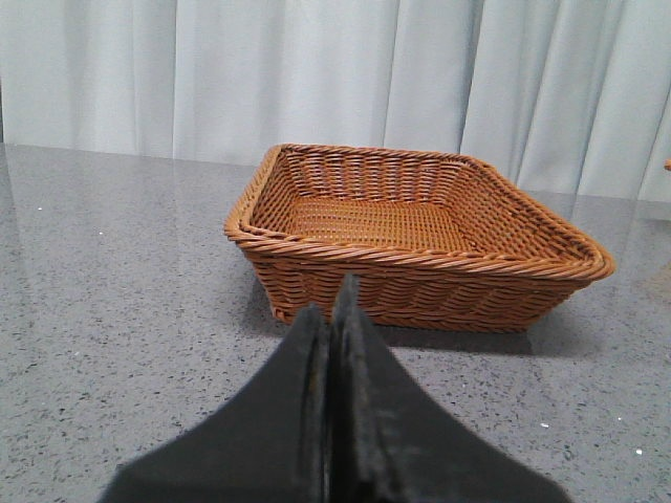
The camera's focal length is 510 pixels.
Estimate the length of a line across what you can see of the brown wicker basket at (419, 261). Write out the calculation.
Actual size ≈ 24.0 cm
Edges: (224, 229), (605, 249)
Apparent size = sqrt((605 - 224)^2 + (249 - 229)^2) = 382 px
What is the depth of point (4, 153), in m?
0.73
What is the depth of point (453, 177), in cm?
60.2
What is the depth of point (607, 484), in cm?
23.0
